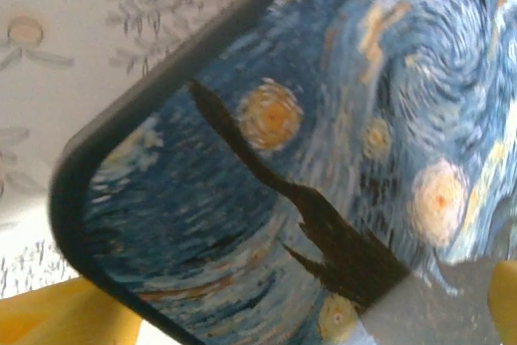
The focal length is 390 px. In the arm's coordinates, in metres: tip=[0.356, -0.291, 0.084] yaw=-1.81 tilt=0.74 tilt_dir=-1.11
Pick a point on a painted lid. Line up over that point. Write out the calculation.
Painted lid: at (367, 99)
Spot straight below the gripper: (317, 281)
Error right in the picture ≈ 0.006 m
Error up in the picture ≈ 0.044 m
Picture right, in the arm's axes = (cos(yaw), sin(yaw)) = (cos(-1.81), sin(-1.81)) = (-0.237, -0.972)
Picture up, in the arm's axes = (-sin(yaw), cos(yaw)) = (0.972, -0.237)
Move = error right · picture right + error up · picture up = 0.006 · (-0.237, -0.972) + 0.044 · (0.972, -0.237) = (0.041, -0.016) m
Goal = tip + move = (0.356, -0.291) + (0.041, -0.016) = (0.397, -0.307) m
Length of the move = √(0.041² + (-0.016)²) = 0.044 m
Lined up to begin with (within 0.02 m)? 0.044 ≥ 0.02, so no
